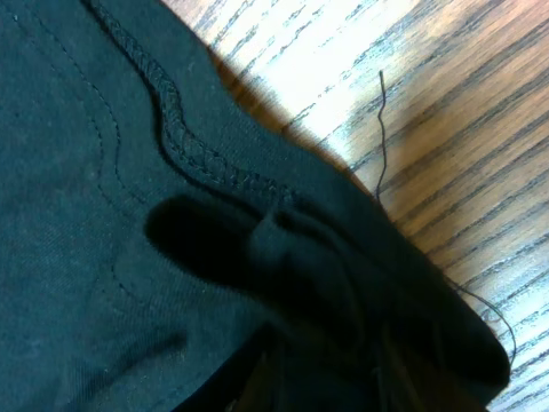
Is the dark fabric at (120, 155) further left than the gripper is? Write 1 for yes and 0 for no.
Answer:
1
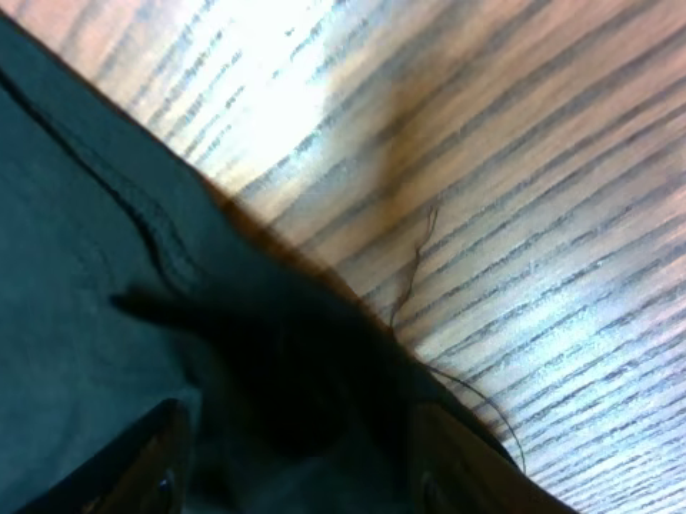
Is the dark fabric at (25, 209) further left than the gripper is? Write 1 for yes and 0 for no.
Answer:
1
